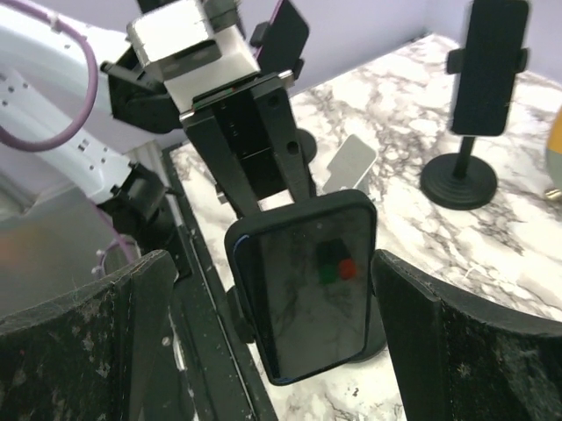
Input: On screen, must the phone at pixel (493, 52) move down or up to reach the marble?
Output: Down.
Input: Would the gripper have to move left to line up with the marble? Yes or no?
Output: No.
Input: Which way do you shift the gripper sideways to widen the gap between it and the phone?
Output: Left.
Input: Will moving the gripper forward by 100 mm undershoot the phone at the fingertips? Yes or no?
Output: Yes.
